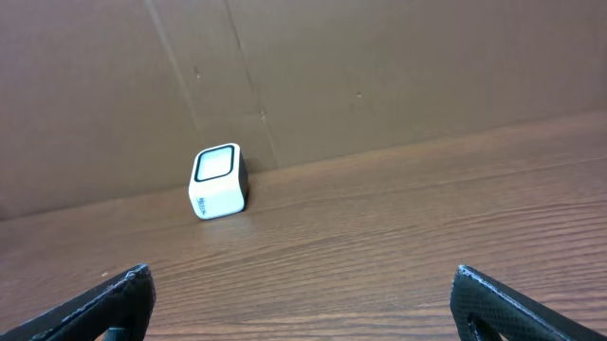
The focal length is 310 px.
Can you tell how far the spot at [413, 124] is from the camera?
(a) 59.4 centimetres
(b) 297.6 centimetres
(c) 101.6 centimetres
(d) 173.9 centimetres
(a) 59.4 centimetres
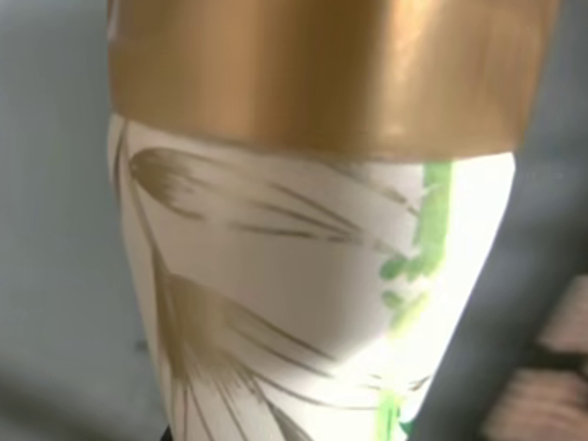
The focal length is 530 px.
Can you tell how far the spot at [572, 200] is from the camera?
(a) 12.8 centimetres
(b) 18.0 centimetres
(b) 18.0 centimetres
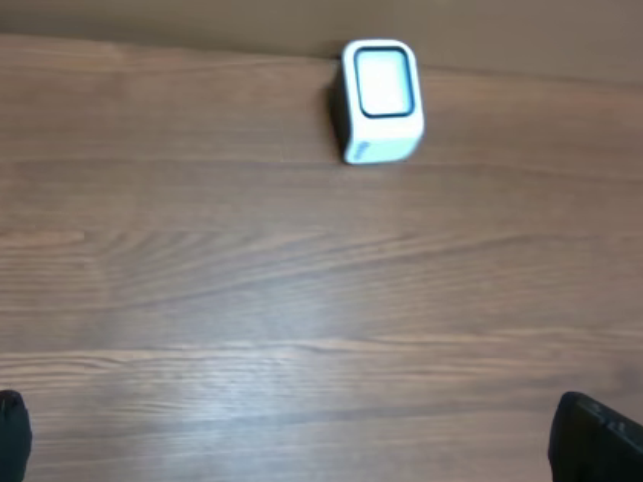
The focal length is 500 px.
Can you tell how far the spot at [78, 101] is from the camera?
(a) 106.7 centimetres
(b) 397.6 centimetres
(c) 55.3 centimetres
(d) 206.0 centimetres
(c) 55.3 centimetres
